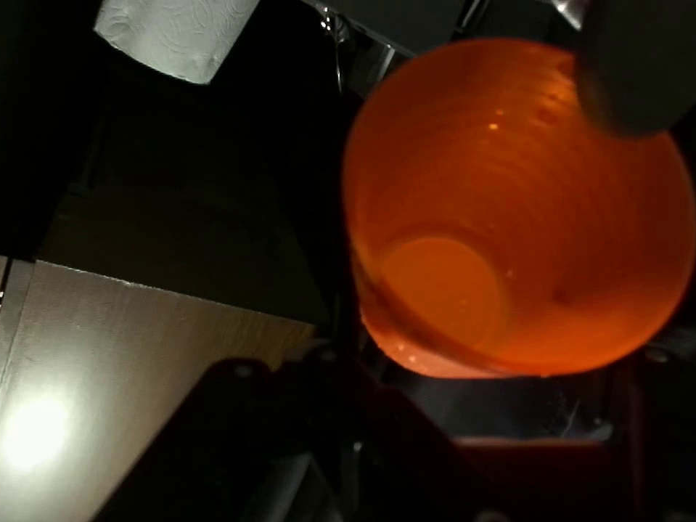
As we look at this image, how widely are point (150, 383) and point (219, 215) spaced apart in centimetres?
29.7

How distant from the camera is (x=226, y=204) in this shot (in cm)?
91.6

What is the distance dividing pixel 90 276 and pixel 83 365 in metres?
0.124

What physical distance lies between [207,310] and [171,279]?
0.180 feet

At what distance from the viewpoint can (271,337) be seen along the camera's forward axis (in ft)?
2.257

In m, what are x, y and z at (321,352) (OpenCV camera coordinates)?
(-0.006, 0.021, 0.122)

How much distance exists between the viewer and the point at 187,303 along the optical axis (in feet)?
2.065

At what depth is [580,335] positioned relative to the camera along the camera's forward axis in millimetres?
141

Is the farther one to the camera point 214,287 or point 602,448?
point 214,287

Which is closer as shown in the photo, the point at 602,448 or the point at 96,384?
the point at 602,448

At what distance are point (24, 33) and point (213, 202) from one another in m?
0.770

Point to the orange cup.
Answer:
(522, 202)

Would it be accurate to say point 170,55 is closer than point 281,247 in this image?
Yes

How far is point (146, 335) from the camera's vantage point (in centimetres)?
63.6

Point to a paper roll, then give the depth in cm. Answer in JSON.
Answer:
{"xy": [174, 36], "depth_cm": 53.3}

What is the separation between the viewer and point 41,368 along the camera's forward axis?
2.032 ft

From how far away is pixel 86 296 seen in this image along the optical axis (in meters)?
0.589

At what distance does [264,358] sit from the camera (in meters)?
0.703

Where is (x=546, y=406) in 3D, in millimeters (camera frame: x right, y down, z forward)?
(124, 91, 331)
